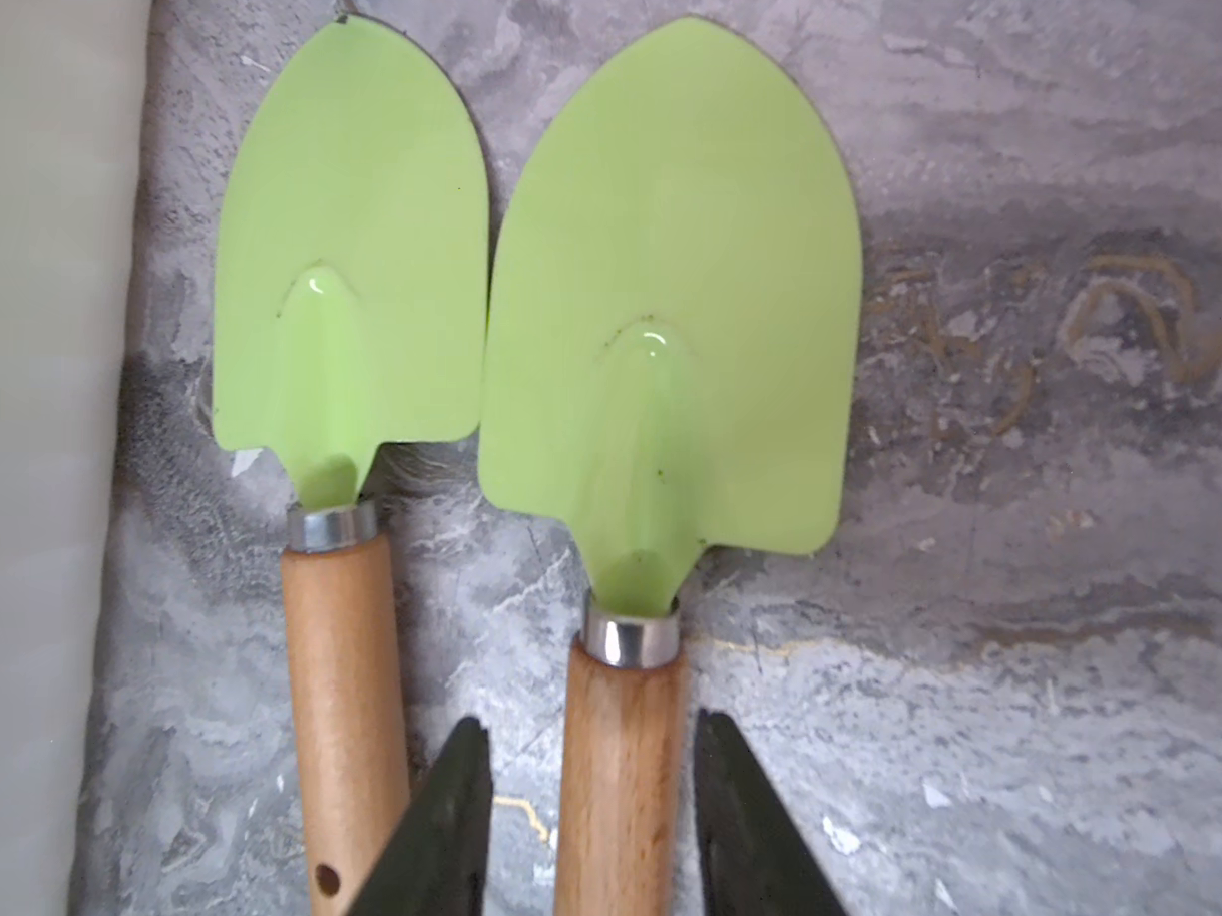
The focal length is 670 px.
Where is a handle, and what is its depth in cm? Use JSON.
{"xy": [341, 619], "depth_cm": 13.9}
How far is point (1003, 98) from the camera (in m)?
0.120
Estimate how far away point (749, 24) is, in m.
0.133
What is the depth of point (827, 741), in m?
0.132
